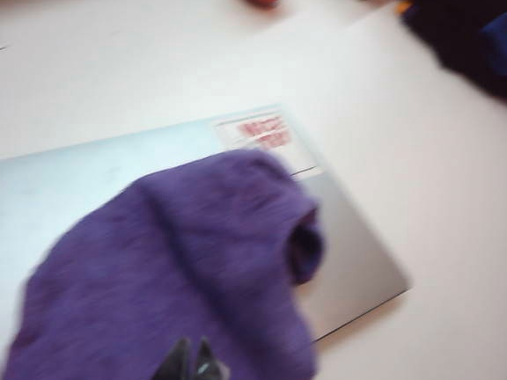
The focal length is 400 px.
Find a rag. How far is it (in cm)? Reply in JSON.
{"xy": [172, 274], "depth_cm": 29.5}
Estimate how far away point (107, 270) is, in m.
0.294
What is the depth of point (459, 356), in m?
0.357
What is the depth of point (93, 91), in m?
0.403
